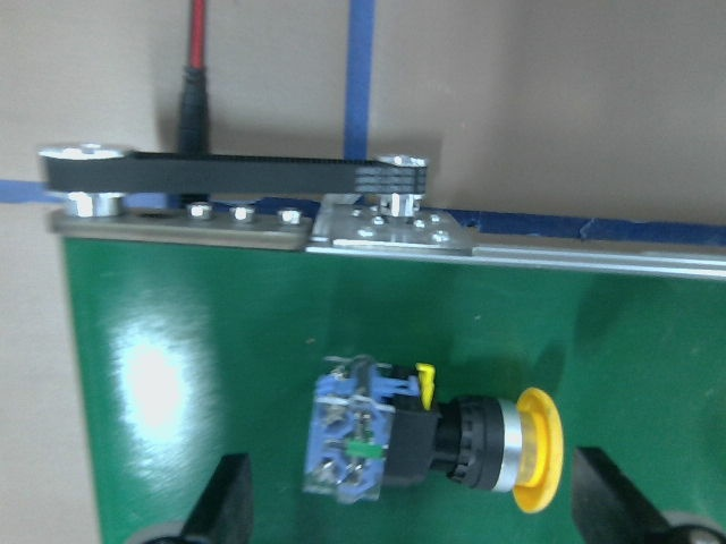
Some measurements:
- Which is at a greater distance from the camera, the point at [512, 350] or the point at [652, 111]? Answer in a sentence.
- The point at [652, 111] is the farther one.
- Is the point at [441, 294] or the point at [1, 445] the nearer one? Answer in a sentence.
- The point at [441, 294] is closer.
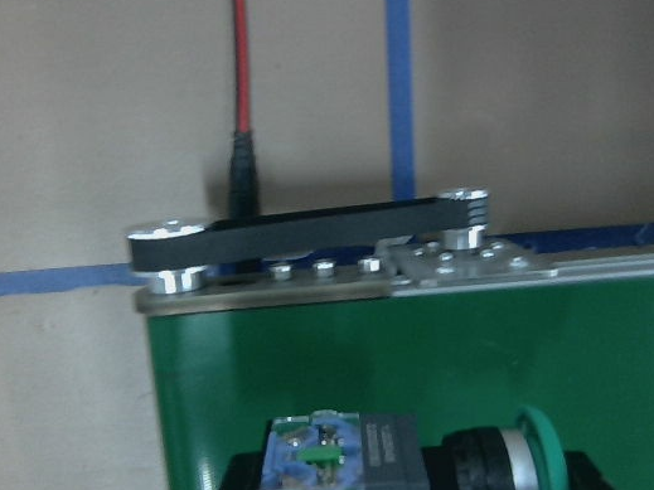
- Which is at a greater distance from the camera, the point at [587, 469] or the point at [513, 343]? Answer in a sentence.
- The point at [513, 343] is the farther one.
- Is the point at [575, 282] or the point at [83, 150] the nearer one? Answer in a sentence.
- The point at [575, 282] is closer.
